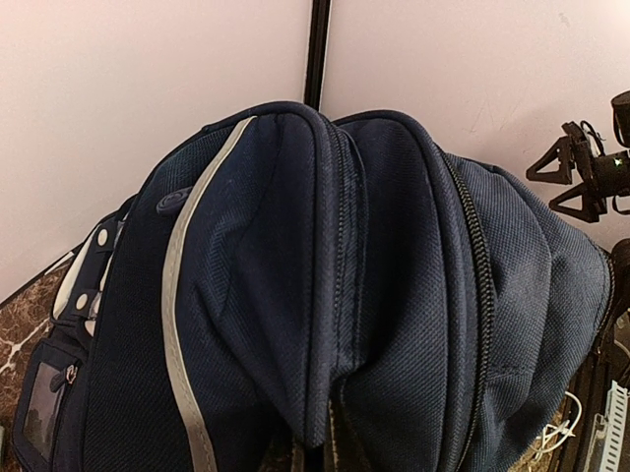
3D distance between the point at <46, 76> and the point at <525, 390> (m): 0.53
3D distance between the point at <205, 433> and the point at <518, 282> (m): 0.10
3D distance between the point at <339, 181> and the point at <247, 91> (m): 0.63
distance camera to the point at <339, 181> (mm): 94
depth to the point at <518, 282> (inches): 3
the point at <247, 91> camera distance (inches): 25
